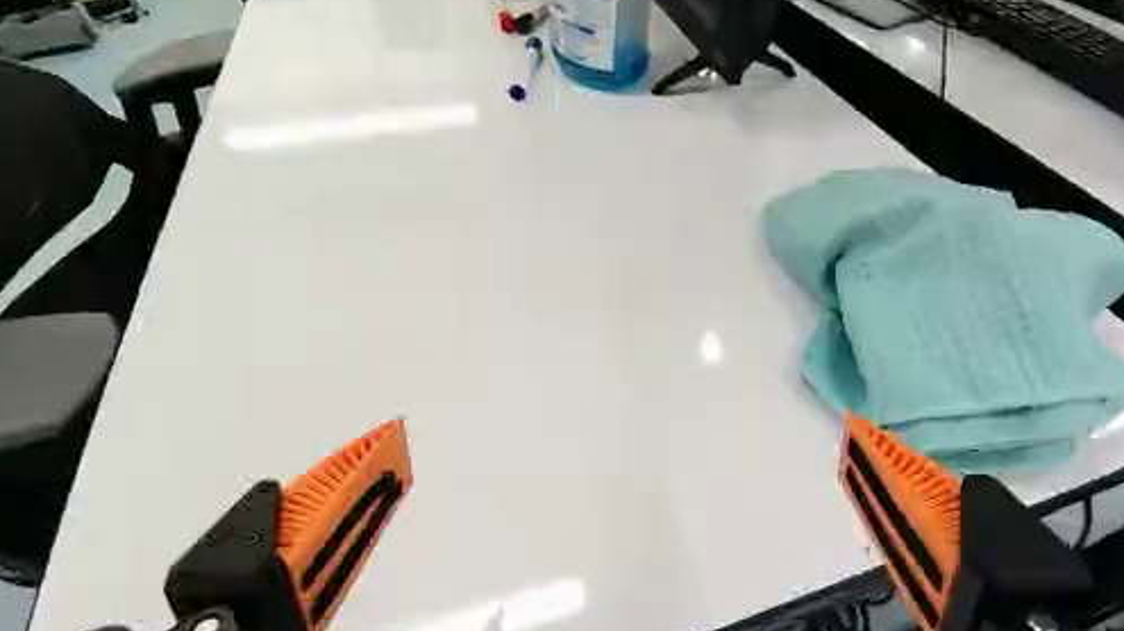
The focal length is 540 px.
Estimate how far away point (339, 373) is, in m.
0.311
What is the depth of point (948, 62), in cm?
58.3
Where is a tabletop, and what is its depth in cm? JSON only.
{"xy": [482, 262], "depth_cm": 37.5}
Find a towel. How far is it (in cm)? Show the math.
Pixel: (970, 305)
Edge pixels: (810, 332), (1113, 303)
Span in the image = sqrt((1113 - 810)^2 + (332 - 303)^2) = 304 px
Physical span ≈ 16.5 cm
Distance = focal length * physical span / span in the image = 540 * 16.5 / 304 = 29.3 cm
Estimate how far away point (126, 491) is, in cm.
26.3
